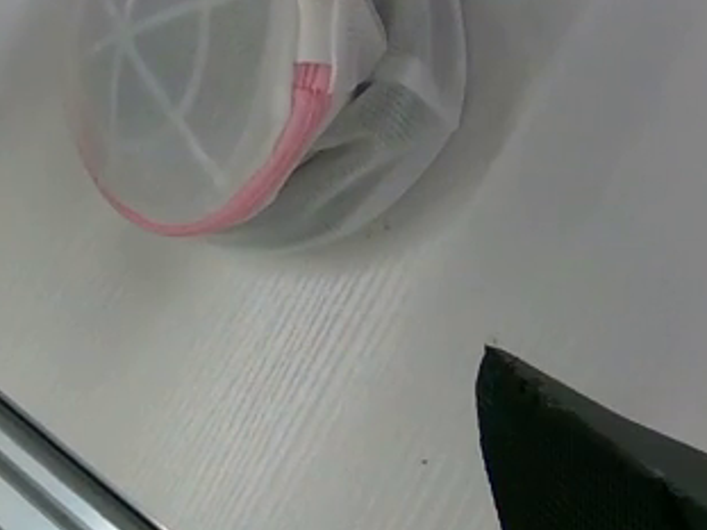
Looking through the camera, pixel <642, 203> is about 0.36 m away.
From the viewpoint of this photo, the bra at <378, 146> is 0.33 m away.
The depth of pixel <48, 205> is 0.44 m.
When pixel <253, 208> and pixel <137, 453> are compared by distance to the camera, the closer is pixel <253, 208>.
